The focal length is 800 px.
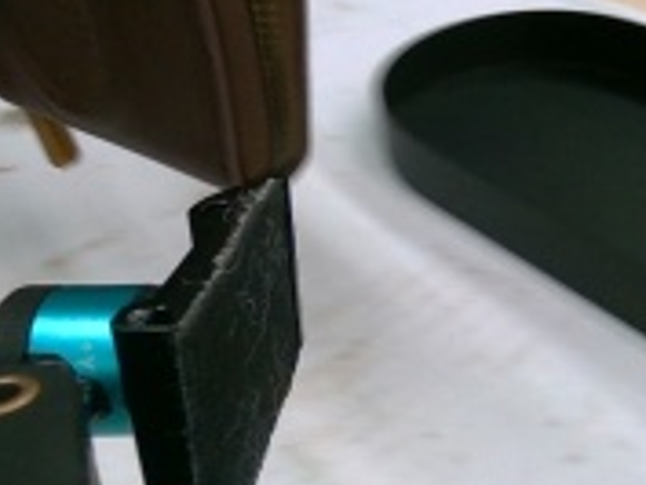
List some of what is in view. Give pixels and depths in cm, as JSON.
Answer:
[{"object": "pouch", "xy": [129, 5], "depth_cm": 17.5}]

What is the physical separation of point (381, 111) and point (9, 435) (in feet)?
0.972

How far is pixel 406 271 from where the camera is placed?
0.306 meters

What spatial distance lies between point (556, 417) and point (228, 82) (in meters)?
0.144

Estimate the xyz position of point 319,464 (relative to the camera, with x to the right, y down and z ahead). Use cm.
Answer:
(0.0, 6.7, 24.0)

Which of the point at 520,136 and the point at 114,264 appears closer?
the point at 114,264

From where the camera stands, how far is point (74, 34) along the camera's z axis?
0.194 m

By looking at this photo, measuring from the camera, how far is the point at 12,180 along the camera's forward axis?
1.321 feet

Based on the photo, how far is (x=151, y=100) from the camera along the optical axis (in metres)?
0.186

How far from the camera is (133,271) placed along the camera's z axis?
33.2cm

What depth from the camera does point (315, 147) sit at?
0.391 m

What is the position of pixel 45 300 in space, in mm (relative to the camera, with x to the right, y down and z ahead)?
(-29, 6, 92)

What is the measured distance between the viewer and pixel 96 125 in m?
0.208

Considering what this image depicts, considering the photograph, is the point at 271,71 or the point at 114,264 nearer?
the point at 271,71

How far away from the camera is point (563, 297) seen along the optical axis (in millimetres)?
280

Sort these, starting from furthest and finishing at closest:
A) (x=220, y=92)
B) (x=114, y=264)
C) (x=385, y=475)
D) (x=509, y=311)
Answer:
(x=114, y=264) → (x=509, y=311) → (x=385, y=475) → (x=220, y=92)

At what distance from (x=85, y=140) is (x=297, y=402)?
0.736 feet

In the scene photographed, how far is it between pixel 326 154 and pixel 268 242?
0.284m
